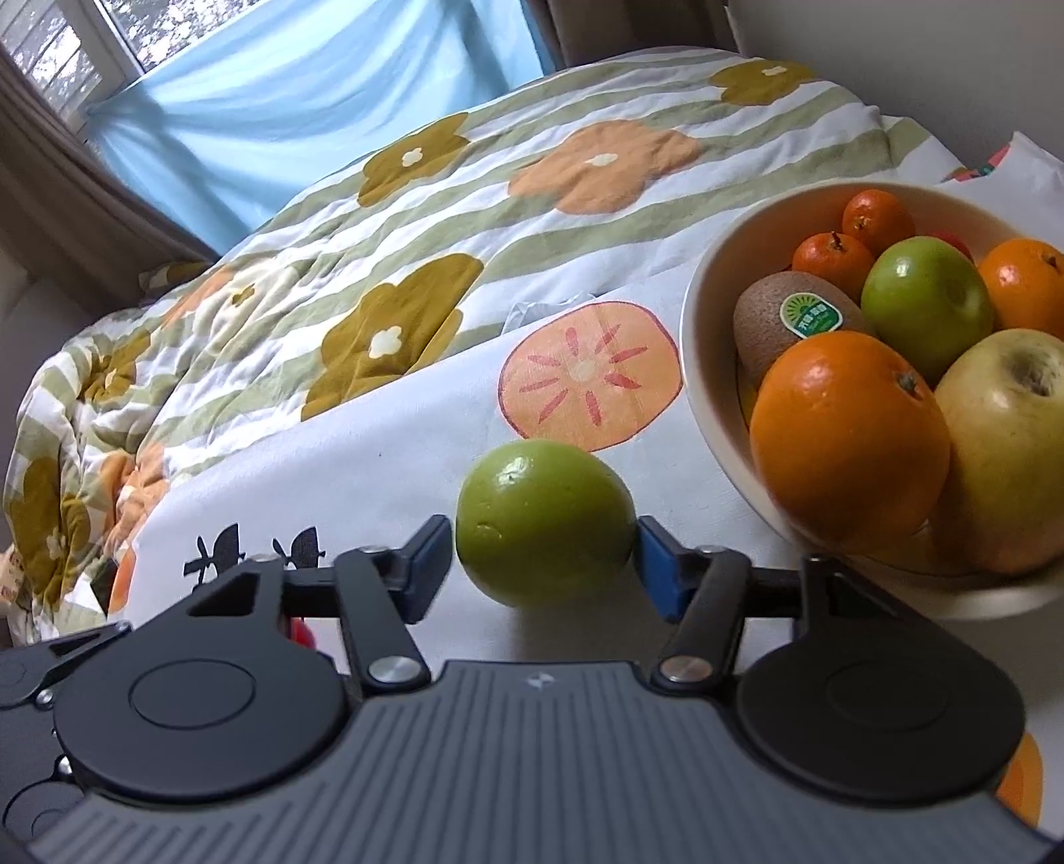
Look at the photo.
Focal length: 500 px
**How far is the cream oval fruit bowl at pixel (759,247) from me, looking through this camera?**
19.2 cm.

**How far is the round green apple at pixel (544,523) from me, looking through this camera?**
11.8 cm.

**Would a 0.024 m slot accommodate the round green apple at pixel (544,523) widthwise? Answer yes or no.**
No.

